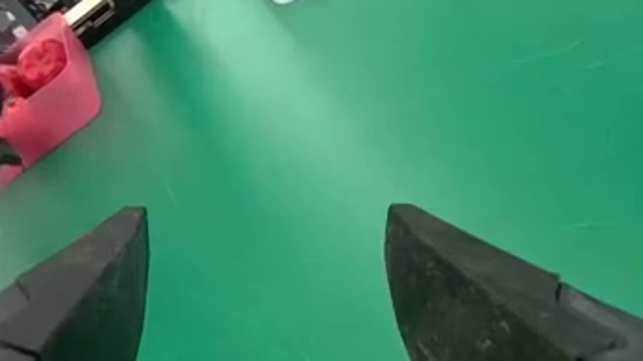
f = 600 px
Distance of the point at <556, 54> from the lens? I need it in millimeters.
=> Somewhere near 416 millimetres.
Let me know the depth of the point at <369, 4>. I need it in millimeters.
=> It's roughly 543 millimetres from the lens.
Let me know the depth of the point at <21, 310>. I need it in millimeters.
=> Looks like 64 millimetres.
